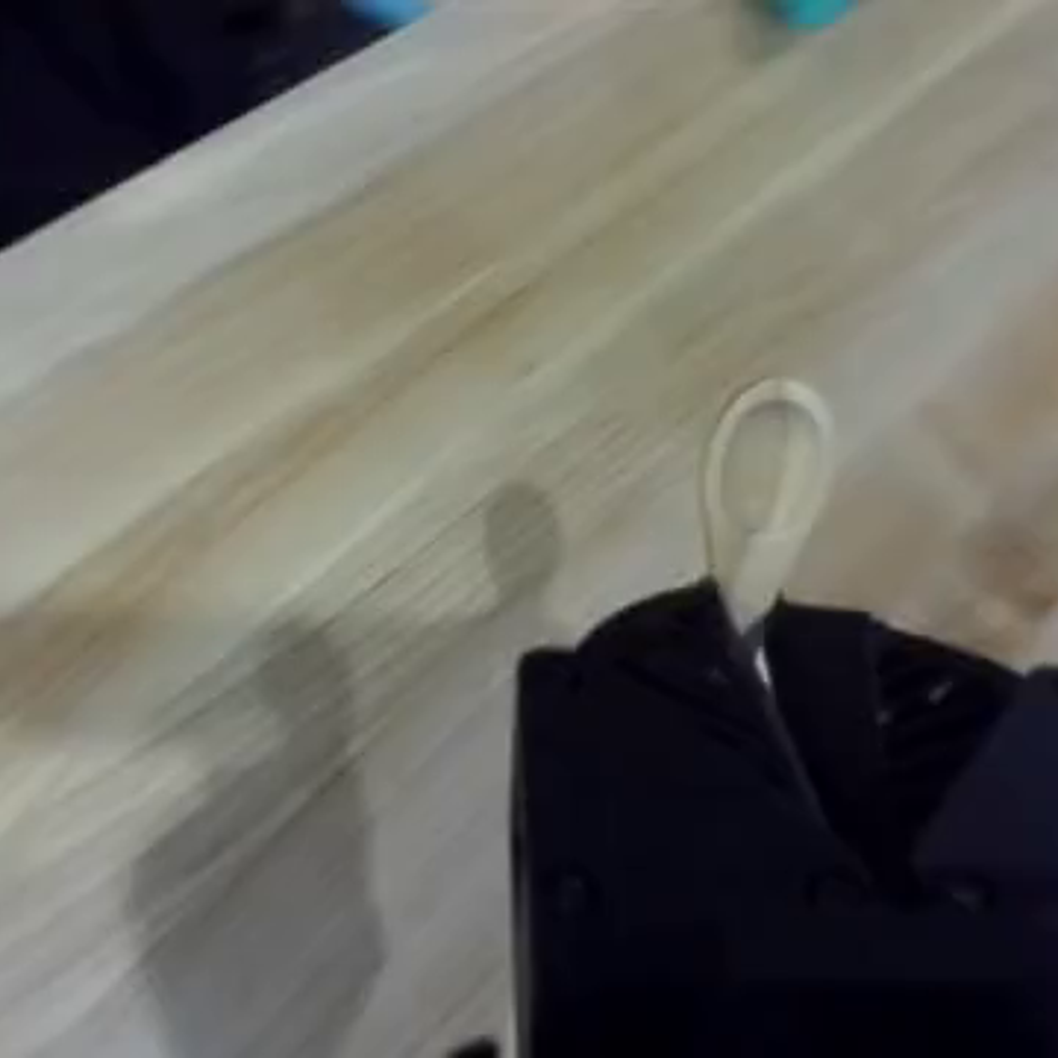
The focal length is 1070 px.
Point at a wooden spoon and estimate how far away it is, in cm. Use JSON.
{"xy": [768, 483], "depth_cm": 19.3}
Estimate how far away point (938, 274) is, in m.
0.423
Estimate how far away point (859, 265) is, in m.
0.412
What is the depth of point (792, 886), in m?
0.125
